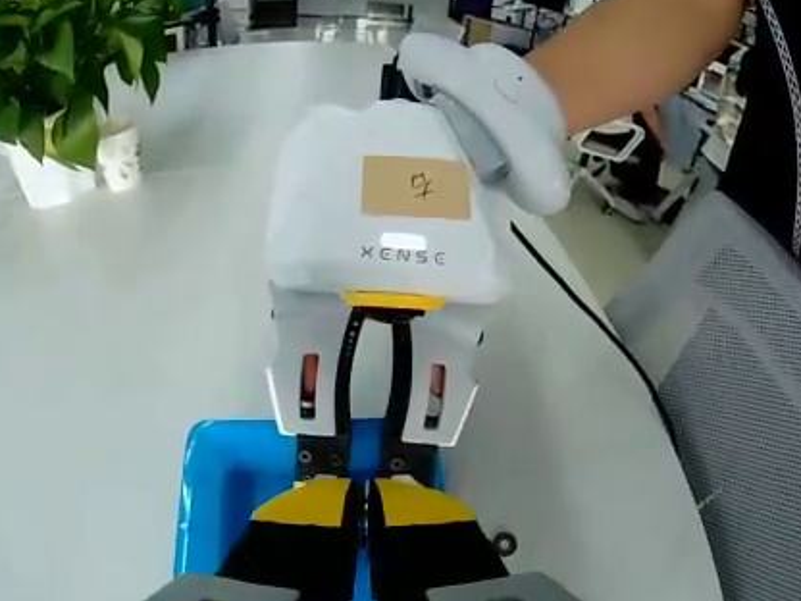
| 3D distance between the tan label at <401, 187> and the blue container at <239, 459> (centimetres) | 18.0 |
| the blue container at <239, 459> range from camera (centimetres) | 20.7 |
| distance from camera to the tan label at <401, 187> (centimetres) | 9.2 |
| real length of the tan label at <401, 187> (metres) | 0.025 |
